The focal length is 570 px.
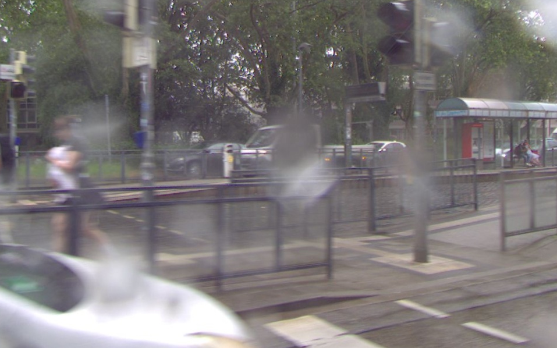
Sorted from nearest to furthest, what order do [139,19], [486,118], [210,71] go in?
1. [139,19]
2. [486,118]
3. [210,71]

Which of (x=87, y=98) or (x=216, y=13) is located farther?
(x=216, y=13)

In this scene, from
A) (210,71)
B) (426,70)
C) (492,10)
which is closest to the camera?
(426,70)

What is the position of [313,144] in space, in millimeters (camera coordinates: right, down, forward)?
(1347, -1161, 23670)

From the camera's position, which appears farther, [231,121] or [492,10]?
[492,10]

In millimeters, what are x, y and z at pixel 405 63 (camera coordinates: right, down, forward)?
(1489, -1277, 7066)

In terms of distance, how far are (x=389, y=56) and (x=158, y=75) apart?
32.0 m

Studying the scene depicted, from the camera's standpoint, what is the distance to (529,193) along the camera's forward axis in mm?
8619

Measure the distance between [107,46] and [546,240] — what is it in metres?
28.7

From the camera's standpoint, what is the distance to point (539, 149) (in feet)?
101

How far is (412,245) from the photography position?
7.35 meters

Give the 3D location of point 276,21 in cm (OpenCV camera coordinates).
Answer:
(-16, -826, 3205)

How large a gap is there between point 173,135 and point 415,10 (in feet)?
84.5

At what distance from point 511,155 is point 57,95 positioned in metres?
25.2

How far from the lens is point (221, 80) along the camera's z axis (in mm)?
33436

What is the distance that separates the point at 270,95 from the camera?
121 feet

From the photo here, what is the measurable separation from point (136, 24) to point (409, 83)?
3.32m

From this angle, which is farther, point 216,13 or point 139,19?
point 216,13

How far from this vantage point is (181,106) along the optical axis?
1287 inches

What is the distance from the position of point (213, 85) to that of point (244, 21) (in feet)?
20.7

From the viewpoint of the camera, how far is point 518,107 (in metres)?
26.6

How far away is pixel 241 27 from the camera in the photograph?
34.7 metres

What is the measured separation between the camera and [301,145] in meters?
23.2
